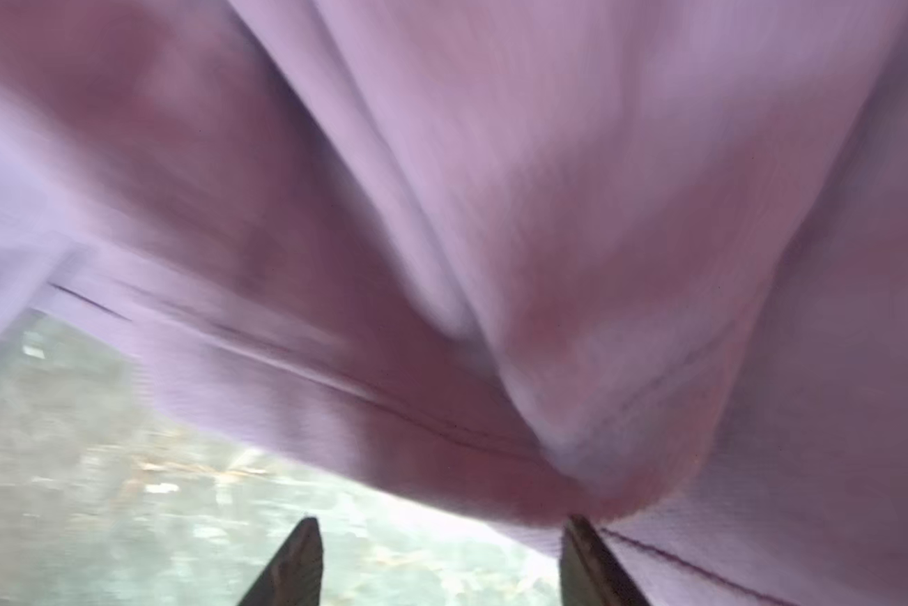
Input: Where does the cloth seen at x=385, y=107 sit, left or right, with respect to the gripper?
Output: left
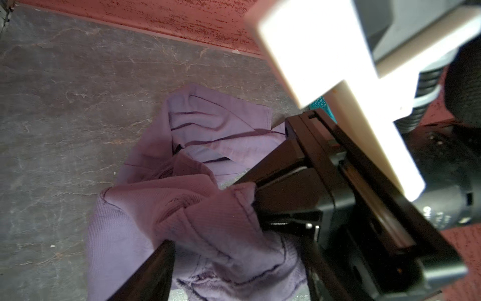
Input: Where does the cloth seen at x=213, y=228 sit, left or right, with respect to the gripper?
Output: left
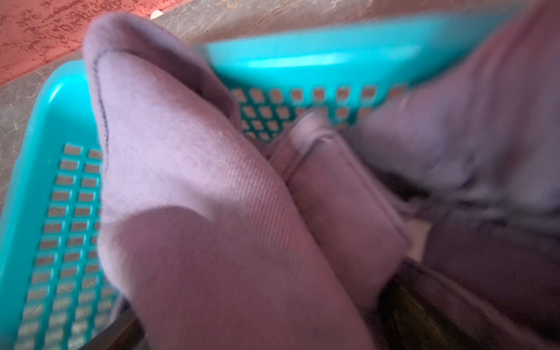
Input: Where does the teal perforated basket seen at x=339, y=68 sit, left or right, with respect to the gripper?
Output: right
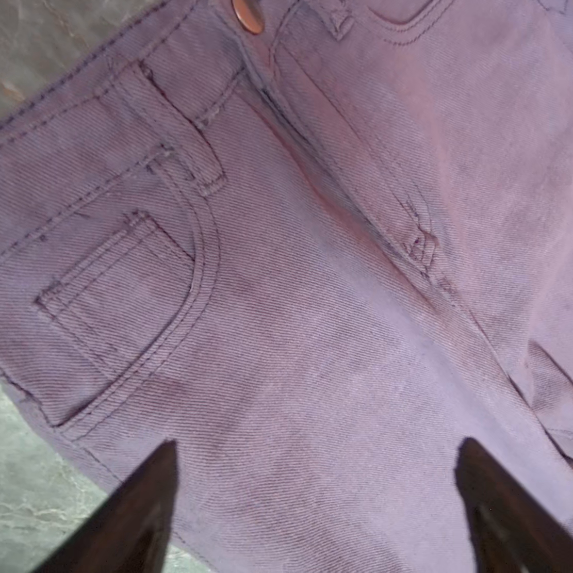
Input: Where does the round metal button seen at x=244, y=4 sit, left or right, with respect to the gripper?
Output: left
